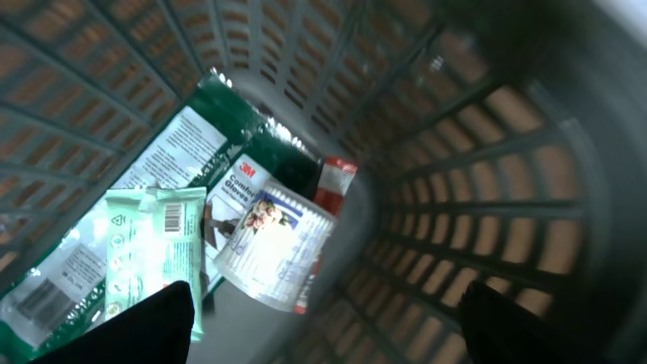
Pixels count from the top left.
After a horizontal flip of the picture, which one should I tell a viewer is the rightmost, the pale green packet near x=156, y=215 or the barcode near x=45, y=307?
the barcode
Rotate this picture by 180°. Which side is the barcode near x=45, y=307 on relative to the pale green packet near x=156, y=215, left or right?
right
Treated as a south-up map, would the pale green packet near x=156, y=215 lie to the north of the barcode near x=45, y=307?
no
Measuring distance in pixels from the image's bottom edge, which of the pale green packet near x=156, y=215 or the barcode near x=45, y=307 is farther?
the pale green packet
